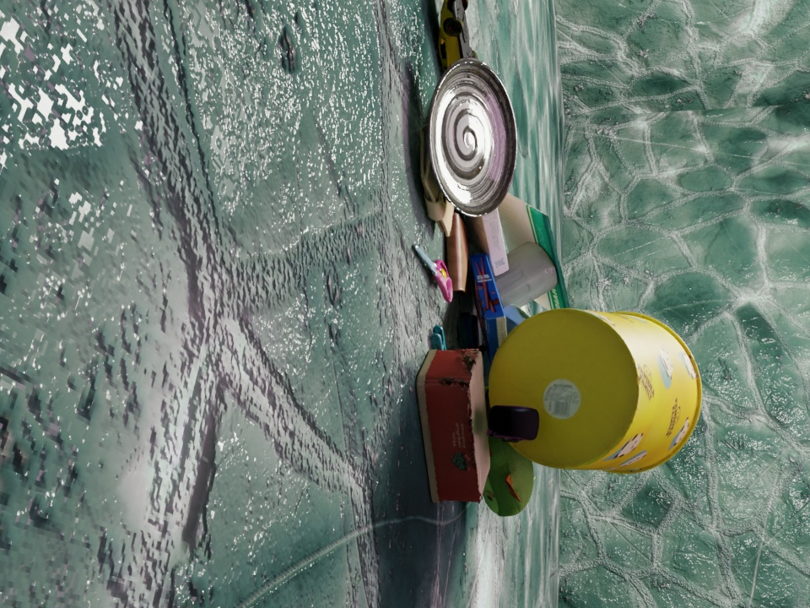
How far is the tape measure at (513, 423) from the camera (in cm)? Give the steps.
Edge pixels: (487, 422), (539, 422)
Actual size ≈ 5.8 cm
Size in pixels = 539 - 487 = 52 px
Focal length ≈ 770 px
Depth = focal length × actual size / size in pixels = 770 × 5.8 / 52 = 85.9 cm
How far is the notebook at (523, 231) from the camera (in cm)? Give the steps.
Edge pixels: (516, 196), (542, 308)
Actual size ≈ 18.1 cm
Size in pixels = √((542 - 516)² + (308 - 196)²) = 115 px
Depth = focal length × actual size / size in pixels = 770 × 18.1 / 115 = 121.2 cm
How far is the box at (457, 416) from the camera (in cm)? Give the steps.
Edge pixels: (447, 349), (458, 502)
Actual size ≈ 17.6 cm
Size in pixels = √((458 - 447)² + (502 - 349)²) = 153 px
Depth = focal length × actual size / size in pixels = 770 × 17.6 / 153 = 88.6 cm
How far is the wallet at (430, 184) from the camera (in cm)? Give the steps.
Edge pixels: (423, 127), (447, 236)
Actual size ≈ 13.1 cm
Size in pixels = √((447 - 423)² + (236 - 127)²) = 112 px
Depth = focal length × actual size / size in pixels = 770 × 13.1 / 112 = 90.1 cm
